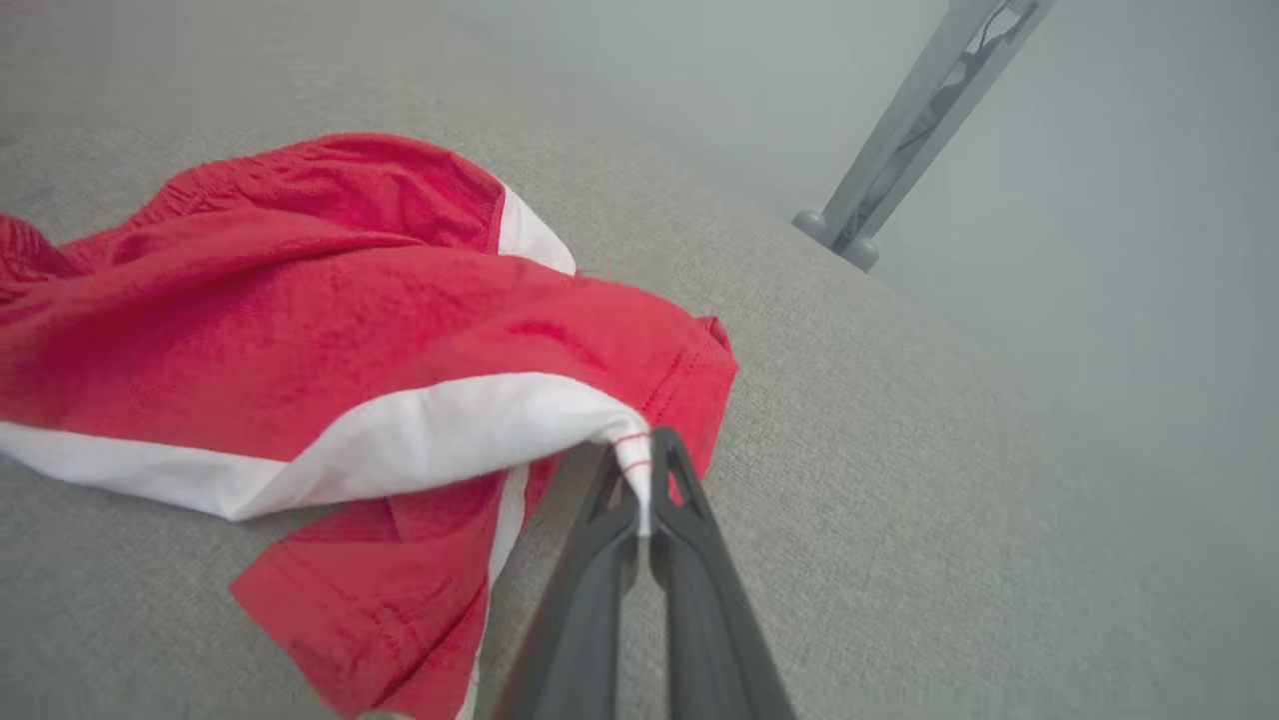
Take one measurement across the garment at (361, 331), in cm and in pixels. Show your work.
Actual span ~ 15.9 cm
Endpoints: (221, 515), (484, 172)
Span in the image = sqrt((484 - 221)**2 + (515 - 172)**2) = 432 px
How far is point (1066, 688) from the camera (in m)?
0.202
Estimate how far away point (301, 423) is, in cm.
15.2
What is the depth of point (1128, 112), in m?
0.411
